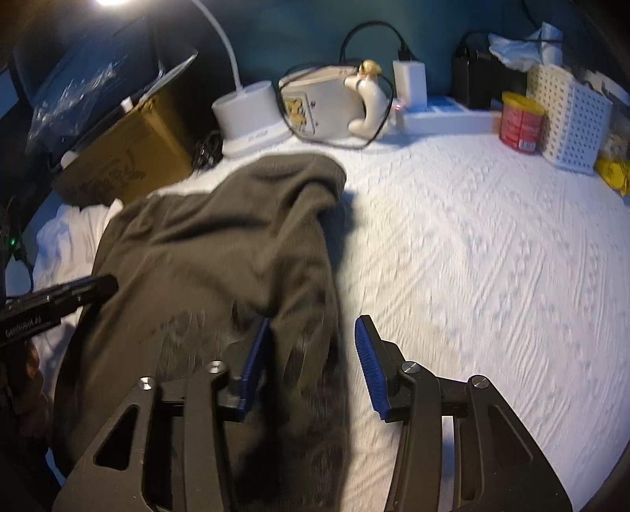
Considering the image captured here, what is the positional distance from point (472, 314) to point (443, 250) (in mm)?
48

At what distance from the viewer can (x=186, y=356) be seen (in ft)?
0.404

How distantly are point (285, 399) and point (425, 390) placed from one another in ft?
0.206

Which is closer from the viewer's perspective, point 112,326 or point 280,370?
point 280,370

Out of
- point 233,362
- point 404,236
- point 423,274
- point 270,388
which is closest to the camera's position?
point 233,362

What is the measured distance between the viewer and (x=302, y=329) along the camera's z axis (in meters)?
0.111

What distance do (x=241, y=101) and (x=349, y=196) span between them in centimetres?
21.2

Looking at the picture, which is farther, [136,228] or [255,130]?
[255,130]

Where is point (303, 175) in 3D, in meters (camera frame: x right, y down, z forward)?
(-0.005, -0.056, 0.158)

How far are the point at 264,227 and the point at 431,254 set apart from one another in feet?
0.374

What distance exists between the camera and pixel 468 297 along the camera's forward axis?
0.122 m

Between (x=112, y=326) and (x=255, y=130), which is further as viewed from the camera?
(x=255, y=130)

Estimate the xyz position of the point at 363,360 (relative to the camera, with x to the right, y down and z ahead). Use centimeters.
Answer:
(2.3, 4.6, 10.0)

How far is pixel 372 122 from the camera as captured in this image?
0.709 ft

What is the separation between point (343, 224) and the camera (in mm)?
179

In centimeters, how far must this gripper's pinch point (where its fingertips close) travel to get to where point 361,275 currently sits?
4.5

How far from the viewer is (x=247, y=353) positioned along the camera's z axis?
8.5cm

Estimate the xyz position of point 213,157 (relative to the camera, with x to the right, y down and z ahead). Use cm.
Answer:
(-13.0, -13.3, 28.5)

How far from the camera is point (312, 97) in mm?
220

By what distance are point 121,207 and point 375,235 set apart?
0.280 metres

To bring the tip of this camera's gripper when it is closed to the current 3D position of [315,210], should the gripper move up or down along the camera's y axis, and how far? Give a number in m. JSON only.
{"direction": "up", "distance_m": 0.065}

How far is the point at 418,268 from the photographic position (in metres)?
0.143

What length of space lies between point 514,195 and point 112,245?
0.387m

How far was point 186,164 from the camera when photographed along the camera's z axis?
283mm

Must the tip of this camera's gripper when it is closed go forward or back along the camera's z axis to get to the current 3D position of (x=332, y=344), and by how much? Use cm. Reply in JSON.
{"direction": "back", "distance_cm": 2.0}

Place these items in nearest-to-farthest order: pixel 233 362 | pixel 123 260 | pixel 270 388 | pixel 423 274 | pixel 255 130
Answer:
pixel 233 362 → pixel 270 388 → pixel 423 274 → pixel 123 260 → pixel 255 130

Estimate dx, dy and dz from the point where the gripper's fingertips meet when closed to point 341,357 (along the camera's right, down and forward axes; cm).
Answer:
(1.5, 1.7, -0.7)
